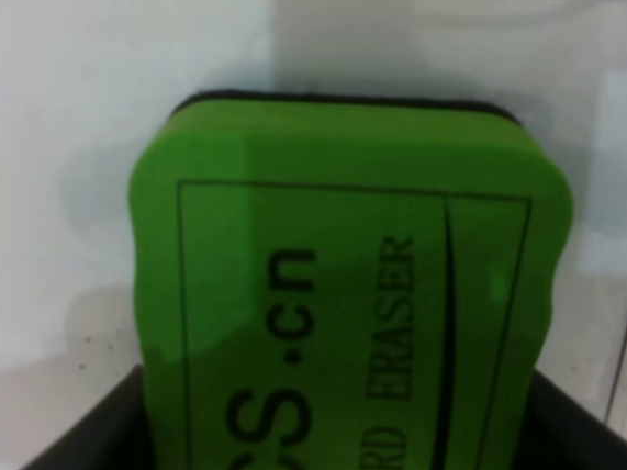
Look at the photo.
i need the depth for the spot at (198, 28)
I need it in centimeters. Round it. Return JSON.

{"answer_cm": 10}

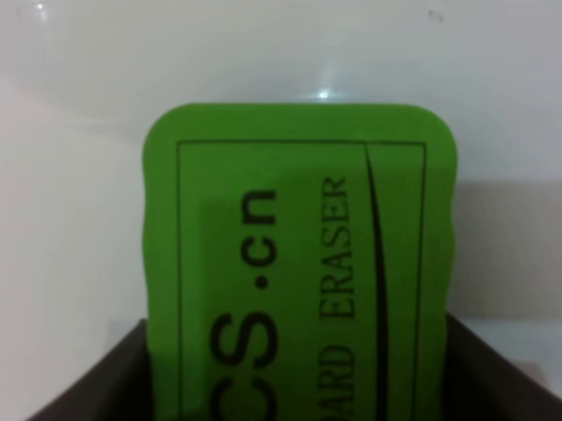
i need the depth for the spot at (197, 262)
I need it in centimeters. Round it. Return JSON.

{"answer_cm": 9}

